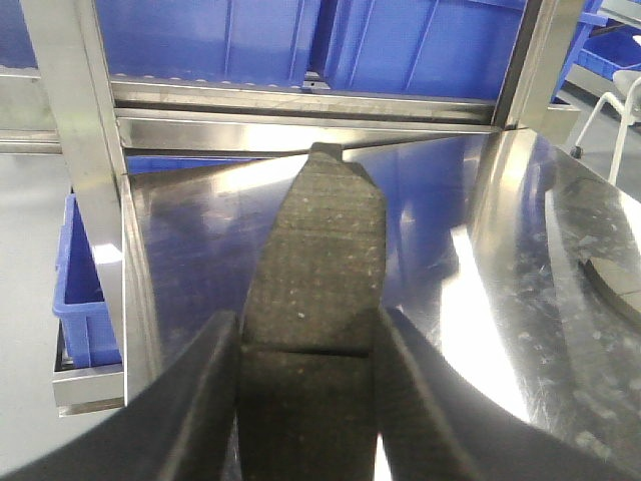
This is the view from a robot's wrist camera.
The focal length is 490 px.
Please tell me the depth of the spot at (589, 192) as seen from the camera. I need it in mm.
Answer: Around 634 mm.
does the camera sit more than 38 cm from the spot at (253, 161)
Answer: yep
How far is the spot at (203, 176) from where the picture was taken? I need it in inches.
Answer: Depth: 24.6 in.
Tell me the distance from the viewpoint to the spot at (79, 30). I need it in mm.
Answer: About 507 mm from the camera.
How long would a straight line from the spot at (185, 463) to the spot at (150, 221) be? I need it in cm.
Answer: That's roughly 51.1 cm.
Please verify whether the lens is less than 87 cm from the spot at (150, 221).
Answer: yep
